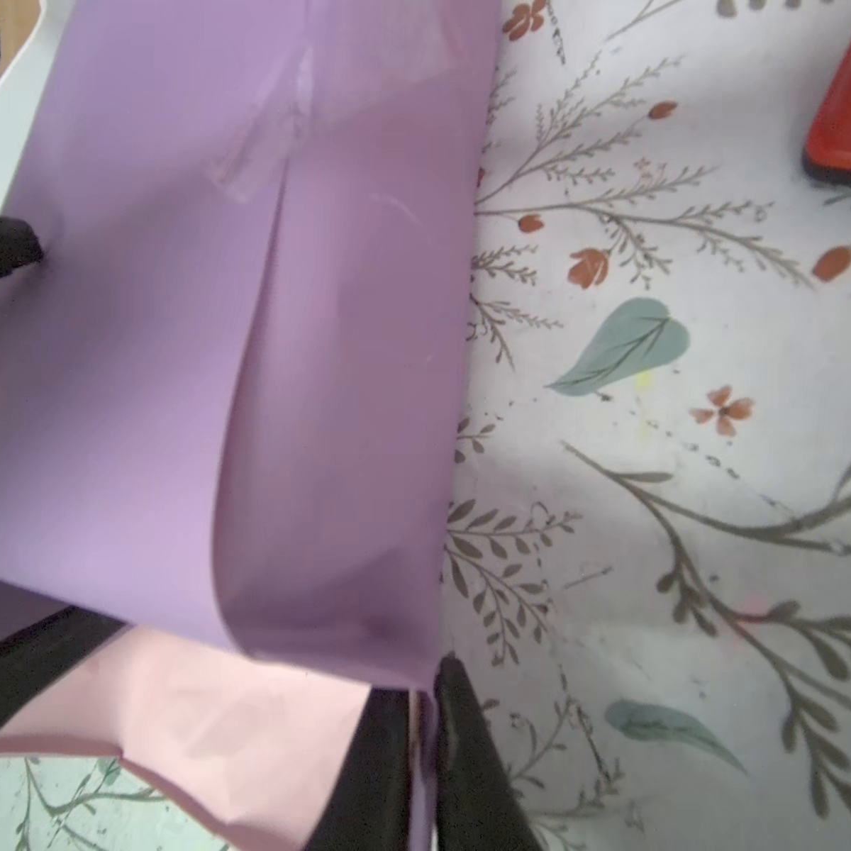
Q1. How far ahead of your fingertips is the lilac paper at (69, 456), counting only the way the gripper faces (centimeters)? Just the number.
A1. 0.8

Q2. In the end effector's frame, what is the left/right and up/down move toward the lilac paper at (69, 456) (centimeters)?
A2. left: 6.2, up: 4.5

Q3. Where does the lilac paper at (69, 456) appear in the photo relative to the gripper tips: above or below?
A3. above

